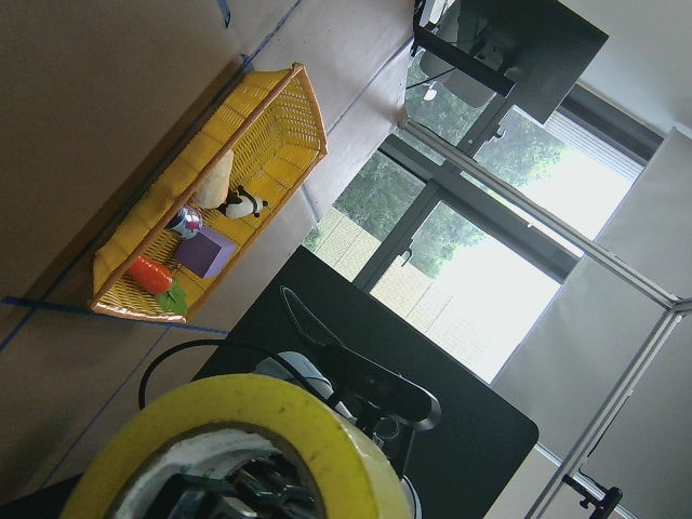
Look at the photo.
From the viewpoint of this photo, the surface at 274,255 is 129.4 centimeters away.
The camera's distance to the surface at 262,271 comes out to 130.4 centimeters.
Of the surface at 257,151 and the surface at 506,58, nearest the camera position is the surface at 257,151.
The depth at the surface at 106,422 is 105.1 centimeters.
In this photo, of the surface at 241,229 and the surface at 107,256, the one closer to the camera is the surface at 107,256.
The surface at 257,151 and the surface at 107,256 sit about 30.6 centimeters from each other.
